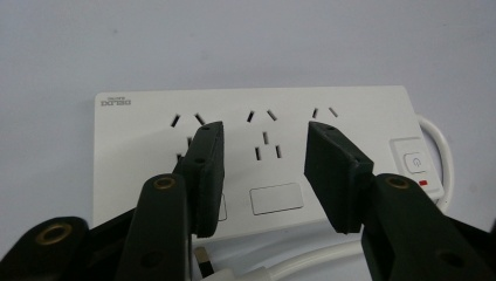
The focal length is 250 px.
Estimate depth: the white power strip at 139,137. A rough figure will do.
~133 millimetres.
